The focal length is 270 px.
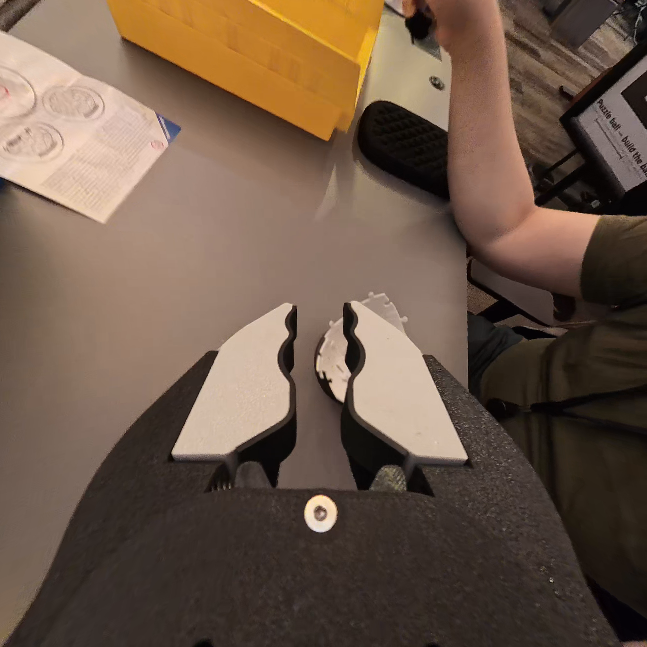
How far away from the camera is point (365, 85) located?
442 millimetres

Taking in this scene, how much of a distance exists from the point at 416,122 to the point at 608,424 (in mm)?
473

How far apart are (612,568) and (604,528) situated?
0.041 meters

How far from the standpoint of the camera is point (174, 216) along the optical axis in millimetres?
276

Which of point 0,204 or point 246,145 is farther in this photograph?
point 246,145

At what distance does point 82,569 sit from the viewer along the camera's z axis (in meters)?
0.045

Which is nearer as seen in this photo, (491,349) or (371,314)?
(371,314)

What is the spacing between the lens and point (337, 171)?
0.367m

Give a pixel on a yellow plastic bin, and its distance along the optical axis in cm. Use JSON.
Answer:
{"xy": [262, 52], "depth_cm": 29.2}

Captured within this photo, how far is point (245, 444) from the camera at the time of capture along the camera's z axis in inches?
2.55

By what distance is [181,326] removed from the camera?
24.8cm

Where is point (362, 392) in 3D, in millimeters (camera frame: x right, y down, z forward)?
(11, 20, 79)

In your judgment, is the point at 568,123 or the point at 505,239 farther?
the point at 568,123

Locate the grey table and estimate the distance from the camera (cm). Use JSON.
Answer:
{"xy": [140, 315], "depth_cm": 24.0}

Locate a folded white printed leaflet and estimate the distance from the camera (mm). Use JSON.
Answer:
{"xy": [70, 140], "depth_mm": 262}

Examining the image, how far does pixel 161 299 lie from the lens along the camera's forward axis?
0.250m

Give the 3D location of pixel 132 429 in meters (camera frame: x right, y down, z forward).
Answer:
(-0.047, 0.026, 0.068)

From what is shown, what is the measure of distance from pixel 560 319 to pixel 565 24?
340.8 cm

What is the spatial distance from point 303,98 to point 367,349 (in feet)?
1.198

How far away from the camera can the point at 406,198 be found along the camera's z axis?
39.5cm
